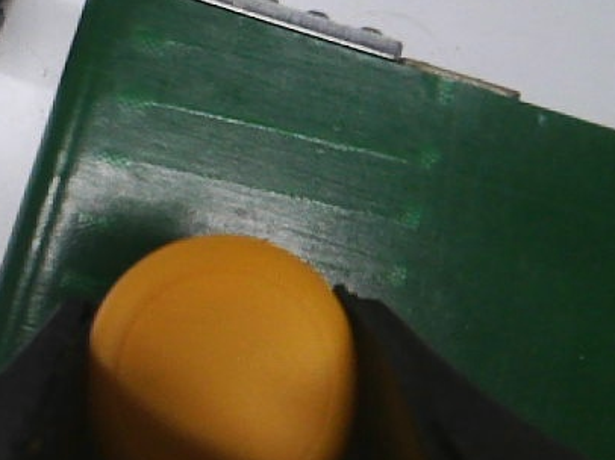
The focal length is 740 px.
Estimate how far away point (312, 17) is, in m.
0.18
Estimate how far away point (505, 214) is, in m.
0.19
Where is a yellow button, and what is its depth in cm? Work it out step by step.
Pixel: (221, 374)
Opposite edges: (90, 383), (353, 383)
Apparent size = 353 - 90 = 263 px
Real size: about 3.8 cm
Depth = focal length * real size / apparent size = 740 * 3.8 / 263 = 10.7 cm
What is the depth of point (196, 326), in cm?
10.6
